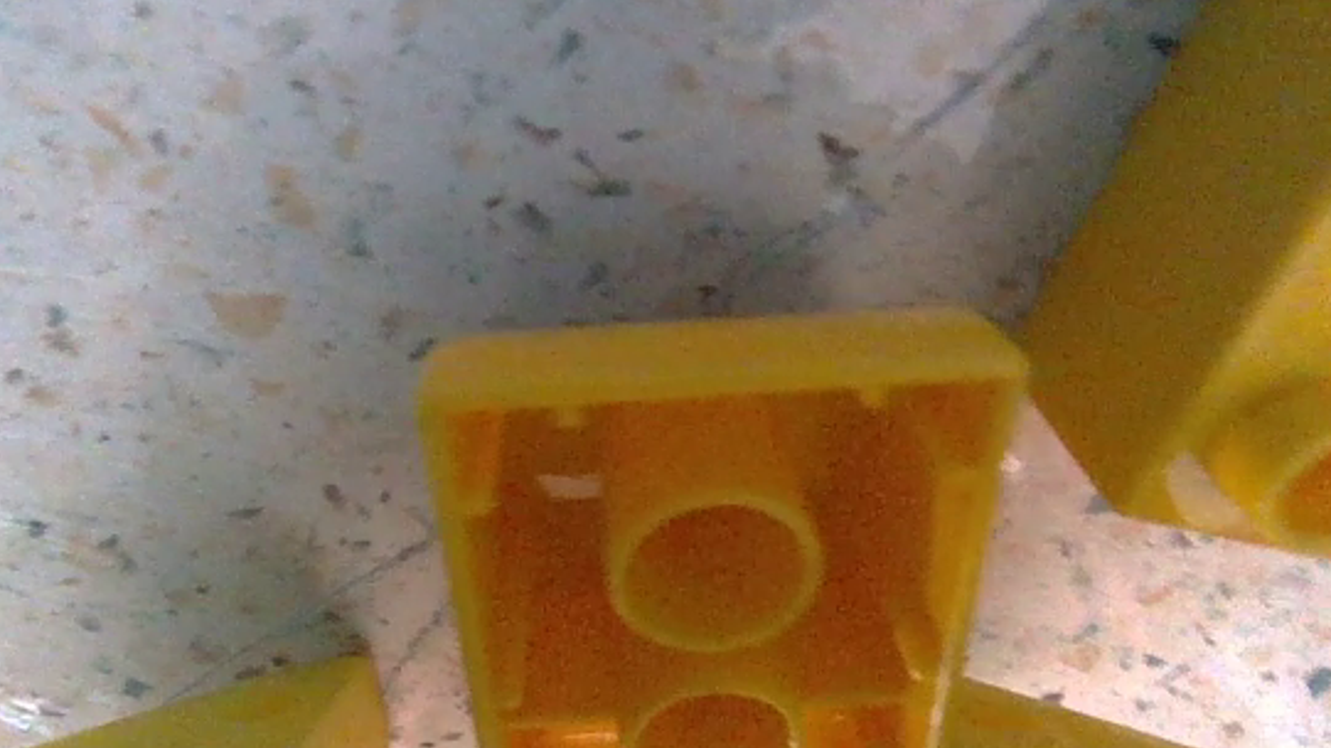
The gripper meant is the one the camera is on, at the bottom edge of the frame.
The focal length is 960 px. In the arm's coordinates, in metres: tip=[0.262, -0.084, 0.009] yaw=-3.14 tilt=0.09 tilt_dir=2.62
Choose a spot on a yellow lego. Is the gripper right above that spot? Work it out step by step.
Yellow lego: at (672, 658)
Going straight down, the gripper lands at: (623, 712)
Error right in the picture: about 0.002 m
Error up in the picture: about 0.026 m
Picture right, in the arm's axes = (cos(yaw), sin(yaw)) = (cos(-3.14), sin(-3.14)) = (-1.000, -0.002)
Picture up, in the arm's axes = (-sin(yaw), cos(yaw)) = (0.002, -1.000)
Move = error right * picture right + error up * picture up = 0.002 * (-1.000, -0.002) + 0.026 * (0.002, -1.000) = (-0.002, -0.026) m
New position = tip + move = (0.262, -0.084) + (-0.002, -0.026) = (0.260, -0.110) m
Distance to move = sqrt((-0.002)^2 + (-0.026)^2) = 0.026 m
Lined up (within 0.02 m)? 0.026 >= 0.02, so no
